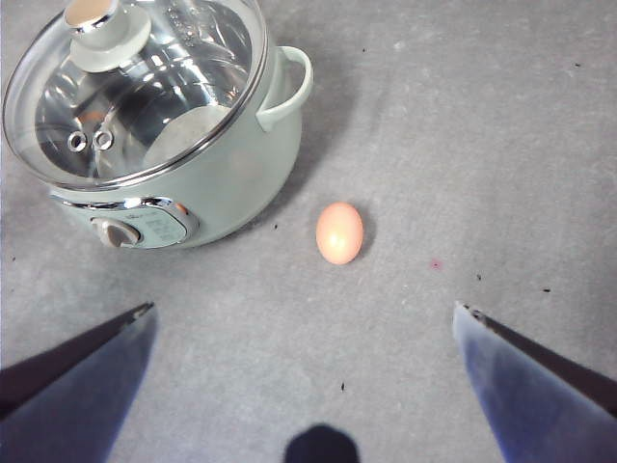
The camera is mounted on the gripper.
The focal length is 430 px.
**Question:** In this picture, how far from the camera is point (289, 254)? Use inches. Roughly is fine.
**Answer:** Roughly 16 inches from the viewpoint.

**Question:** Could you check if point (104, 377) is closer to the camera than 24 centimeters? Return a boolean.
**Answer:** True

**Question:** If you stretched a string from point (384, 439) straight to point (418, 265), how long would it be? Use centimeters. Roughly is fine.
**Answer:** About 14 centimeters.

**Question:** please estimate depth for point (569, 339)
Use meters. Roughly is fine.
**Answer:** Looks like 0.34 meters.

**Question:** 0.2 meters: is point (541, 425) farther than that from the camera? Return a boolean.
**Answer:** False

